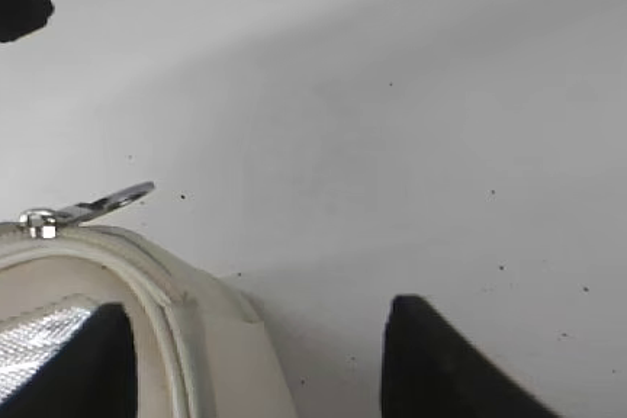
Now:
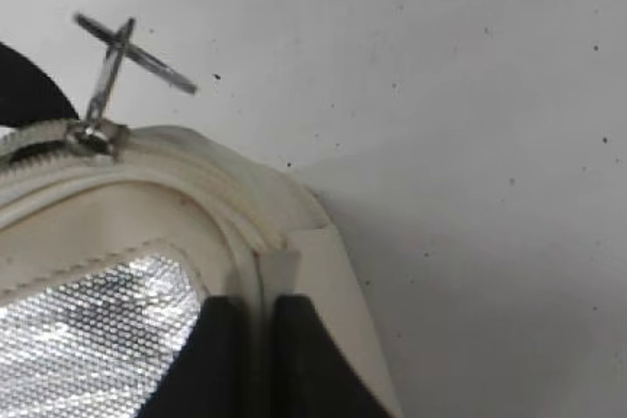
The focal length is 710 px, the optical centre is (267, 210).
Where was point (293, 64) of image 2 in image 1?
[245, 189]
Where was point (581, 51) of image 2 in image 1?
[481, 191]
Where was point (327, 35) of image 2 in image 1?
[274, 167]
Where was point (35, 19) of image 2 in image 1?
[30, 141]
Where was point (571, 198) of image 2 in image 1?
[473, 314]
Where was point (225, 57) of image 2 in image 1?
[188, 180]
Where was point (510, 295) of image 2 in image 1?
hidden
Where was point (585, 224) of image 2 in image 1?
[485, 337]
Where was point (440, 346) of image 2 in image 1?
out of view
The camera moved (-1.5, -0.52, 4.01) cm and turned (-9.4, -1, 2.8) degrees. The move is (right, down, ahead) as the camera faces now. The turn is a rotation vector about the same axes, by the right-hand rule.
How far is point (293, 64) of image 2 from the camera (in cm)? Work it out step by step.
Match in image 1: (245, 189)
Lens distortion: small
Without the rotation = (245, 189) rotated by (9.4, 1, -2.8) degrees = (253, 72)
Disparity in x = 253 - 293 = -40 px
Pixels from centre = 253 - 267 = -14 px
Depth = (focal length × move right - pixels from centre × move ahead) / disparity = (710 × (-1.5) - (-14) × 4.01) / (-40) = (-1065 - (-56.14)) / (-40) = -1008.86 / (-40) = 25.2 cm
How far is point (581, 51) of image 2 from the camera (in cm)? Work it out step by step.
Match in image 1: (481, 191)
Lens distortion: small
Without the rotation = (481, 191) rotated by (9.4, 1, -2.8) degrees = (495, 61)
Disparity in x = 495 - 581 = -86 px
Pixels from centre = 495 - 267 = 228 px
Depth = (focal length × move right - pixels from centre × move ahead) / disparity = (710 × (-1.5) - 228 × 4.01) / (-86) = (-1065 - 914.28) / (-86) = -1979.28 / (-86) = 23.0 cm
